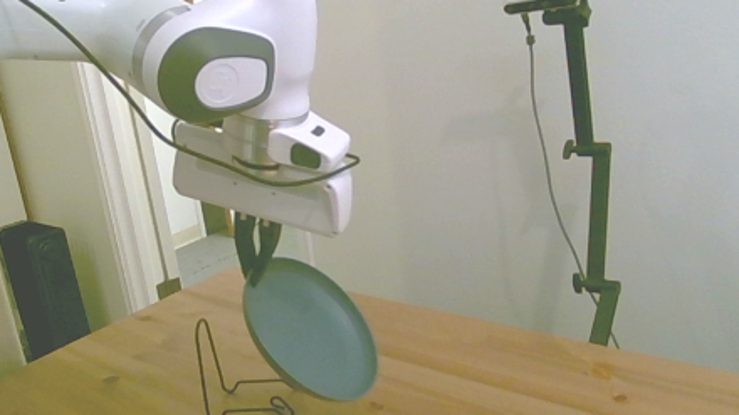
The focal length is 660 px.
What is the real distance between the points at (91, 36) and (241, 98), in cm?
15.4
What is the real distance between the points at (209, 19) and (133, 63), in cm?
7.9
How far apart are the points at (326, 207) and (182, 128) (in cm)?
18.1
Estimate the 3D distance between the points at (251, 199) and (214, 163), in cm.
5.4
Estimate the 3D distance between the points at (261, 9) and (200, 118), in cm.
10.9
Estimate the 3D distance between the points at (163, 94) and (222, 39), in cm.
6.7
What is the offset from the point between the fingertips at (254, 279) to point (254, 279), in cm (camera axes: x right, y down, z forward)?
0.2, -0.2, -1.4
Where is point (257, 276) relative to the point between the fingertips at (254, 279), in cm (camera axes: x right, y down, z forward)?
0.6, -0.6, -1.8
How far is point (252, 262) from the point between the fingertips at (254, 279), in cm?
2.6
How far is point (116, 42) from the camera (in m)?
0.595
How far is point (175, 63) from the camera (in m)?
0.538
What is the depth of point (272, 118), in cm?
63.3
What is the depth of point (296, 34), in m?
0.603
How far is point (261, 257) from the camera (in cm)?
74.2
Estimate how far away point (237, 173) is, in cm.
70.0
